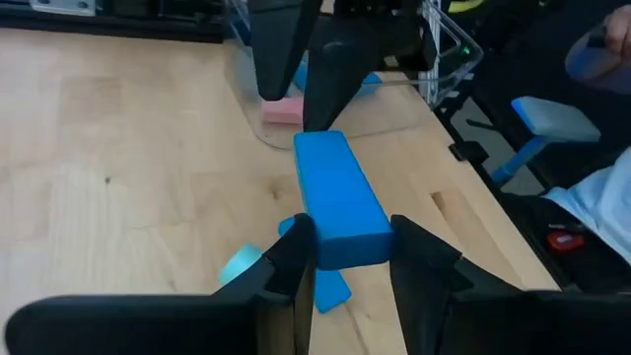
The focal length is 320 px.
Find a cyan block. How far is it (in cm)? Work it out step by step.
Position in the image: (340, 202)
Edge pixels: (305, 206), (372, 190)
Span in pixels = √((372 - 305)² + (206 - 190)²) = 69 px
Actual span ≈ 2.4 cm
Distance from the camera = focal length · actual span / span in pixels = 320 · 2.4 / 69 = 11.1 cm
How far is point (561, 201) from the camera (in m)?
0.670
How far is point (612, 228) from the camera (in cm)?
58.8
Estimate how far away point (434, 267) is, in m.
0.069
